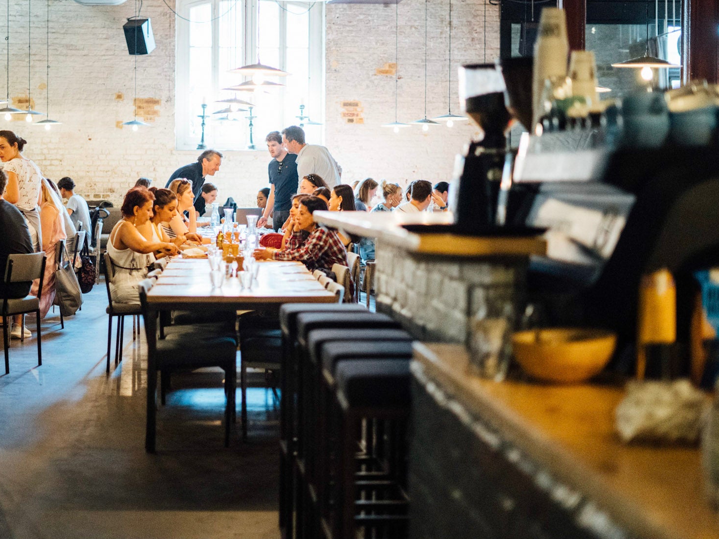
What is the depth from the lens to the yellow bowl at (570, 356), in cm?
154.6
